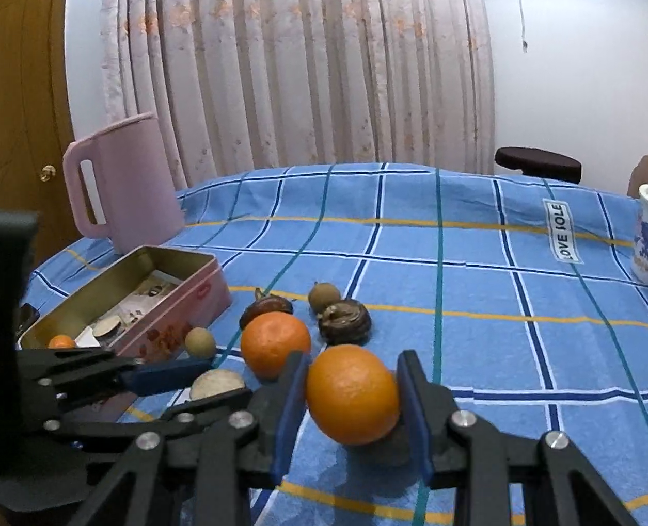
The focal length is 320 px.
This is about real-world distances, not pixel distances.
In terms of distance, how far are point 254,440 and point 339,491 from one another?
0.296 feet

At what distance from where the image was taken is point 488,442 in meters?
0.059

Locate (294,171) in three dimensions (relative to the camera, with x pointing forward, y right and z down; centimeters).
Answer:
(48.0, -4.8, -14.2)

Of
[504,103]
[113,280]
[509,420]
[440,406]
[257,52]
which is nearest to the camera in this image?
[440,406]

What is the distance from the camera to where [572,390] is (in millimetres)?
142

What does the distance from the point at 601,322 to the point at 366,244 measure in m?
0.258

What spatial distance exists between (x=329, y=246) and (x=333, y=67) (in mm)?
1248

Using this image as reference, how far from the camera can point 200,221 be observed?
512 mm

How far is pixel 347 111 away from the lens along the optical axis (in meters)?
1.358

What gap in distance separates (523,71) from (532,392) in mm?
2615

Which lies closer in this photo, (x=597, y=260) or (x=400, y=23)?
(x=597, y=260)

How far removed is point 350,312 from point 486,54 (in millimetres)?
2544

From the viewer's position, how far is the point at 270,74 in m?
1.130

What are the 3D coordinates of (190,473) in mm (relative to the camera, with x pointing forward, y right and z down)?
(61, -35, 51)

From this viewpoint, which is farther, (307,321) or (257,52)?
(257,52)

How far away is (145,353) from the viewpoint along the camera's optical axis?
0.674 ft

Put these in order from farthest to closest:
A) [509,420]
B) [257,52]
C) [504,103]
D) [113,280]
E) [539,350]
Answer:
[504,103], [257,52], [113,280], [539,350], [509,420]

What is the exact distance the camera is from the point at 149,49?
30.25 inches

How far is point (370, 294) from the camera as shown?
272mm

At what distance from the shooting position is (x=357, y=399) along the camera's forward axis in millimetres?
98

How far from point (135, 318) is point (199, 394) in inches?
7.23

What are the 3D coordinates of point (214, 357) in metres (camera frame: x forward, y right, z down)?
(0.228, -0.086, 0.072)

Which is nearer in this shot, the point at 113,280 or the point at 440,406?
the point at 440,406
